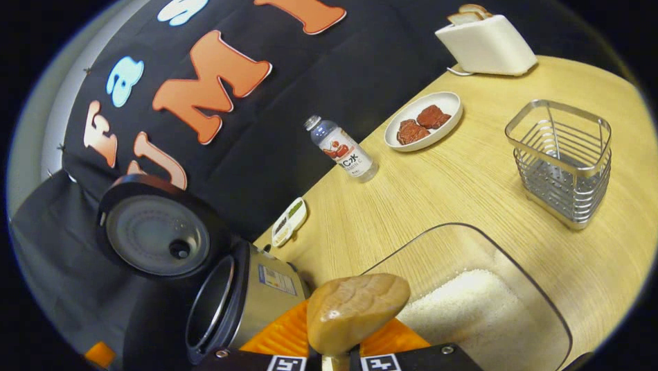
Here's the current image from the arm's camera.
how far away is the open cooker seen at (239, 297) from the wooden table seen at (440, 186)
(Unit: cm) A rough figure will do. Number only.
32
Is the bottle seen at (340, 148) more than 18 centimetres from where the picture was taken? Return a boolean.
true
which of the small dish seen at (289, 221) and the wooden spoon seen at (357, 311) does the camera see from farther away
small dish
From where this photo was taken, how far away is the wooden table seen at (440, 186)? (Unit: cm) A rough figure will do. Number only.
31
